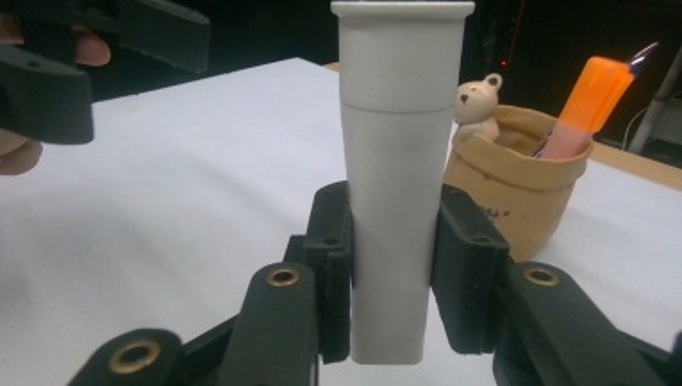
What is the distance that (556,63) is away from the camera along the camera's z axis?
1.686 meters

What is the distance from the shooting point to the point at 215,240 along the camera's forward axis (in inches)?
10.09

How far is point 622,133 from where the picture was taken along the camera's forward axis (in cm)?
150.4

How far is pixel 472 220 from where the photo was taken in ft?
0.259

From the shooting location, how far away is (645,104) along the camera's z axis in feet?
4.640

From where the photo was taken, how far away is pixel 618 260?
0.827 ft

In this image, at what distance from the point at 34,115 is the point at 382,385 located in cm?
16.7

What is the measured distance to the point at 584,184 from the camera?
329 mm

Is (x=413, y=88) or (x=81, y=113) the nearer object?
(x=413, y=88)

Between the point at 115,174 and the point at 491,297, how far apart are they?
1.059 ft

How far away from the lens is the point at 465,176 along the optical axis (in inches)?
9.22

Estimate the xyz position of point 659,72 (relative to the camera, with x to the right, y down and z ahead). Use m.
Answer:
(1.131, -0.428, 1.345)

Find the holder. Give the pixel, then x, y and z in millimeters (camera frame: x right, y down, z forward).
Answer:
(527, 190), at (103, -1, 212)

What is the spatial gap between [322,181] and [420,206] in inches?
9.51

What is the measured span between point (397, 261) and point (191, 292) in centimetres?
16.8

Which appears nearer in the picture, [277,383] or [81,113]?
[277,383]

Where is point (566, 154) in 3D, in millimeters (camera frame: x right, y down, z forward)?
(123, -21, 208)

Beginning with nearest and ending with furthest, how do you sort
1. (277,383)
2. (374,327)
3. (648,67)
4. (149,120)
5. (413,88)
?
(277,383), (413,88), (374,327), (149,120), (648,67)

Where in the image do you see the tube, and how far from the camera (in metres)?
(399, 154), 0.074 metres
